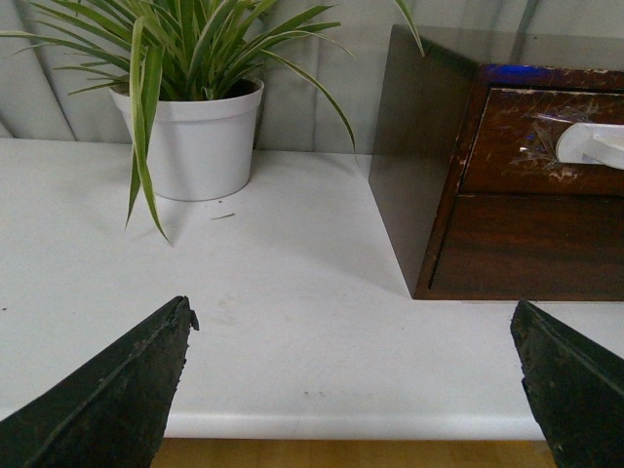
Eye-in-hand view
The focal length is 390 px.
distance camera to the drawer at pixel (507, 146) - 271 millimetres
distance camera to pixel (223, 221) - 445 millimetres
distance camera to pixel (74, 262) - 369 millimetres
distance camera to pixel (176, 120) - 399 millimetres
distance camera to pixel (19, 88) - 558 millimetres
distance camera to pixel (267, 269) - 380 millimetres
